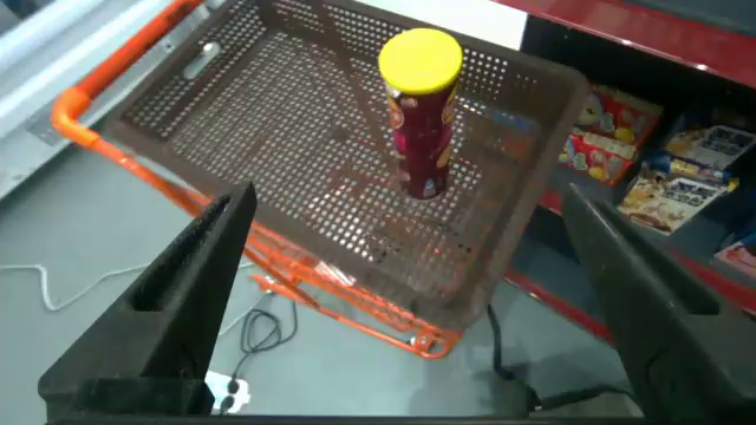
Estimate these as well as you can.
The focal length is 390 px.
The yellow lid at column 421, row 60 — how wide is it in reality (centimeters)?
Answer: 7.3 cm
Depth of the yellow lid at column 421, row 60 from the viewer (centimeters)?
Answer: 34.4 cm
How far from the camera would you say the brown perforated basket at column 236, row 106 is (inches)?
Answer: 24.8 in
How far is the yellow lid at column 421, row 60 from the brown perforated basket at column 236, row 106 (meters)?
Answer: 0.394 m
